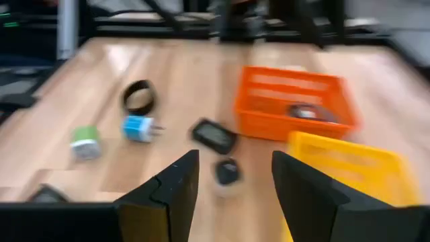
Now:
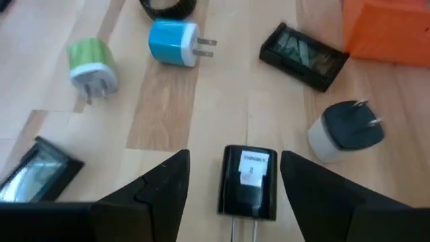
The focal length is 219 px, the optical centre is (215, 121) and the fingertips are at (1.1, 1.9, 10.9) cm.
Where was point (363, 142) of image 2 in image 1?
[231, 180]
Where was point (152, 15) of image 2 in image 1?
[127, 113]
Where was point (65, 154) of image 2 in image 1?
[58, 194]
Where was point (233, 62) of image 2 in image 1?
[174, 140]
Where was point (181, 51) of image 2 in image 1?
[142, 133]
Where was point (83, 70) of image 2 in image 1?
[81, 143]
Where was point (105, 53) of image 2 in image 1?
[95, 133]
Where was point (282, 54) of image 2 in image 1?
[202, 134]
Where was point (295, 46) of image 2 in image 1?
[210, 131]
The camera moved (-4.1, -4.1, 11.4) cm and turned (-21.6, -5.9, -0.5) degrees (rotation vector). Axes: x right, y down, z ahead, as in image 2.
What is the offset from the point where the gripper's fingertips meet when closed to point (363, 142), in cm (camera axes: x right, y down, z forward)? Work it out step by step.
Match in image 1: (231, 180)
Lens distortion: small
Corrected for the turn = (231, 180) rotated by (21.6, 5.9, 0.5) degrees = (253, 96)
Parallax in x = 253 - 363 = -110 px
Pixels from centre = 253 - 215 = 38 px
Depth = (focal length * move right - pixels from centre * move ahead) / parallax = (219 * (-4.1) - 38 * 11.4) / (-110) = (-897.9 - 433.2) / (-110) = -1331.1 / (-110) = 12.1 cm
Right of the camera = (x - centre x) * depth / focal length = (363 - 215) * 12.1 / 219 = 8.2 cm
Down from the camera = (y - centre y) * depth / focal length = (142 - 121) * 12.1 / 219 = 1.2 cm
Offset = (right, down, depth) - fingertips = (8.2, 1.2, 12.1) - (1.1, 1.9, 10.9) = (7.1, -0.7, 1.2) cm
Would the fingertips close on that exact spot? no
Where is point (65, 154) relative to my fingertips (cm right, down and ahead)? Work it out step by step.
Match in image 1: (58, 194)
Lens distortion: small
Corrected for the turn = (58, 194) rotated by (21.6, 5.9, 0.5) degrees = (96, 106)
Parallax in y = 106 - 154 = -48 px
Pixels from centre = 106 - 121 = -15 px
Depth = (focal length * move down - pixels from centre * move ahead) / parallax = (219 * (-4.1) - (-15) * 11.4) / (-48) = (-897.9 - (-171)) / (-48) = -726.9 / (-48) = 15.1 cm
Right of the camera ~ -10.5 cm
Down from the camera ~ 2.3 cm
Offset = (right, down, depth) - fingertips = (-10.5, 2.3, 15.1) - (1.1, 1.9, 10.9) = (-11.6, 0.4, 4.2) cm
Would the fingertips close on that exact spot? no
